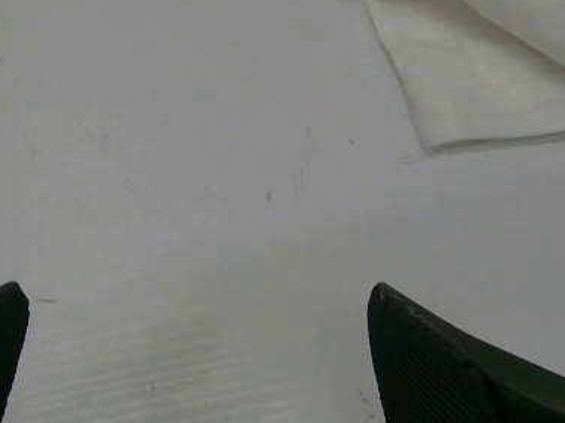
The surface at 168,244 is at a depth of 265 mm.
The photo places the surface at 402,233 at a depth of 264 mm.
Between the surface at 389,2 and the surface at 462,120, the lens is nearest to the surface at 462,120.
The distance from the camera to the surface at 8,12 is 361 mm.
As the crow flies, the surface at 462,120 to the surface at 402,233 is 70 mm.
